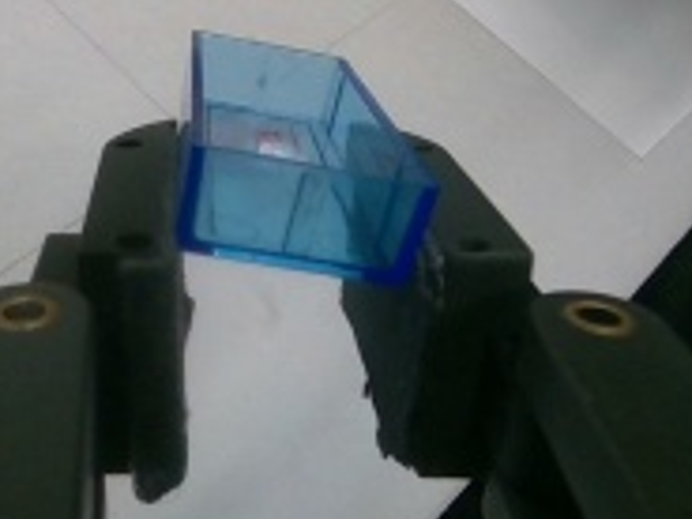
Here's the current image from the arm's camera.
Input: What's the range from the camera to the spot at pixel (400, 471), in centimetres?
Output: Approx. 18.9 centimetres.
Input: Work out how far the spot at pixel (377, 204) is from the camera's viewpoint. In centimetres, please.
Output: Approx. 9.1 centimetres.
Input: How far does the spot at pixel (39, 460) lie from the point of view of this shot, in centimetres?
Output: Approx. 5.8 centimetres.
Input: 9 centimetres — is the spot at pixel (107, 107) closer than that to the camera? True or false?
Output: False.
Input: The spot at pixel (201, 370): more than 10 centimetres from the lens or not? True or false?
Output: True.
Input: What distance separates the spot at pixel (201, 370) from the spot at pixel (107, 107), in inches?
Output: Approx. 3.1 inches.
